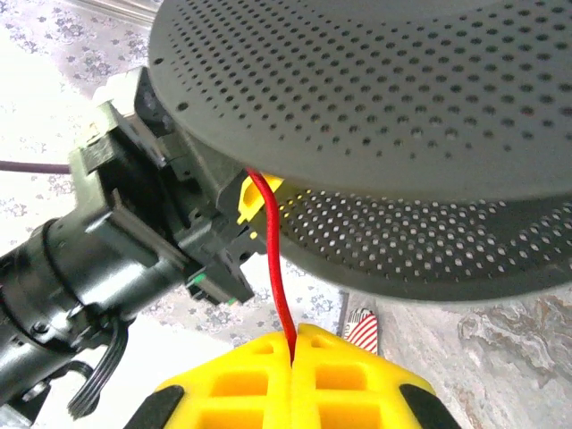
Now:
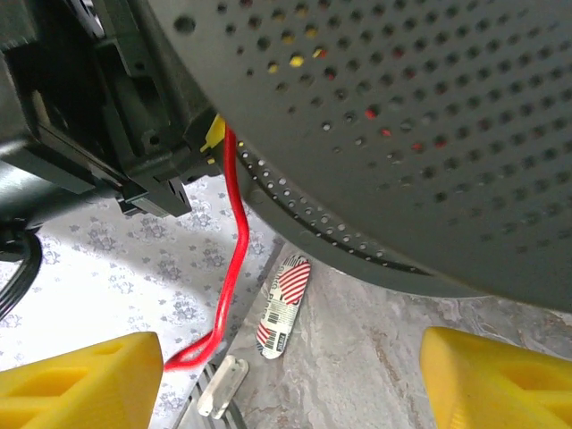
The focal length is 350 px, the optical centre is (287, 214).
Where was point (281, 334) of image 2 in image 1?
hidden
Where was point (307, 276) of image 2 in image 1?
[376, 329]
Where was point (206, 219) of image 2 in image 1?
[266, 292]
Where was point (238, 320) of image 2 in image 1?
hidden
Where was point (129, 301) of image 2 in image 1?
hidden
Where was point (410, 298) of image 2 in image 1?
[485, 341]
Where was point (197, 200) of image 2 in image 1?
[251, 275]
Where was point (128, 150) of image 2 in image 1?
moved
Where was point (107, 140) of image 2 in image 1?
moved
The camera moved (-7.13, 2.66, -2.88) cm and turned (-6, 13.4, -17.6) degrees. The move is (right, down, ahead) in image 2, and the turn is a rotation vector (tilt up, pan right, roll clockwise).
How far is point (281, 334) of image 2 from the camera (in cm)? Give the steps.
Same point in image 1: hidden, so can't triangulate
Depth: about 52.1 cm
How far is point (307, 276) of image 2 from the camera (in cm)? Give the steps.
Same point in image 1: (376, 329)
Lens distortion: small
Without the rotation = (376, 329) rotated by (6, -13.4, 17.6) degrees = (261, 296)
Parallax in x = 261 - 307 = -46 px
Pixels from centre = 261 - 287 = -26 px
Depth = (focal length * move right - pixels from centre * move ahead) / parallax = (350 * (-7.13) - (-26) * (-2.88)) / (-46) = (-2495.5 - 74.88) / (-46) = -2570.38 / (-46) = 55.9 cm
